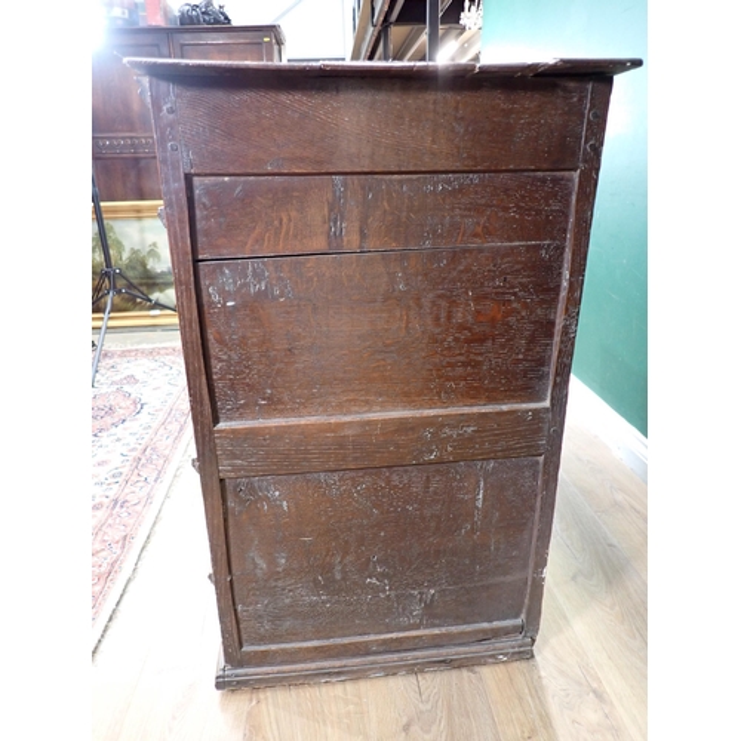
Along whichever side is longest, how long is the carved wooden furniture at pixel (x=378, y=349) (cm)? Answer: 89.6
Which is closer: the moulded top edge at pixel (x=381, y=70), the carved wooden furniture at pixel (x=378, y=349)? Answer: moulded top edge
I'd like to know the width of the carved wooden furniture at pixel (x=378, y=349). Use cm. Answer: 57.3
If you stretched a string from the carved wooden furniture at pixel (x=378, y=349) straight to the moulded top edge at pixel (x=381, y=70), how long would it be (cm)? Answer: 39.1
